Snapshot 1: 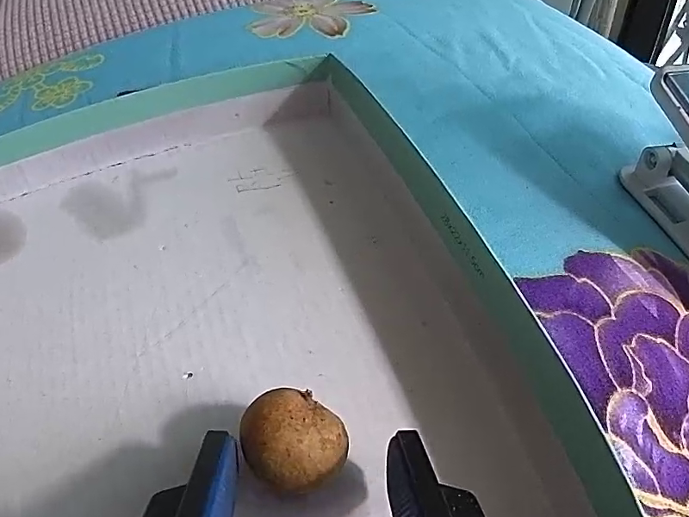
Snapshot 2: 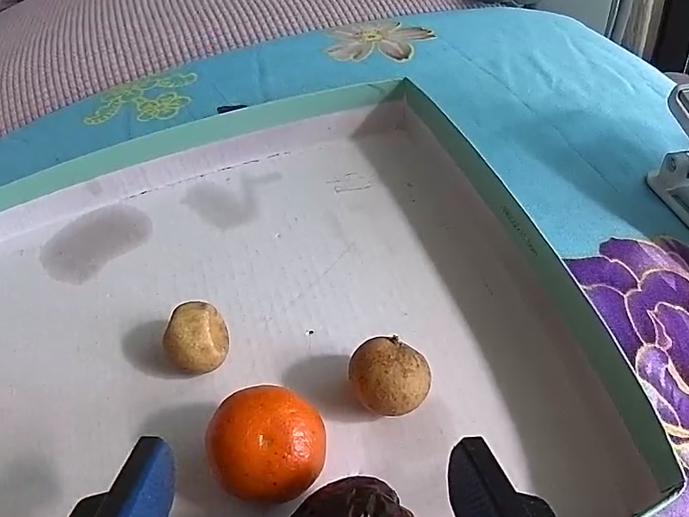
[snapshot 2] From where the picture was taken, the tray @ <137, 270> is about 230 mm away.
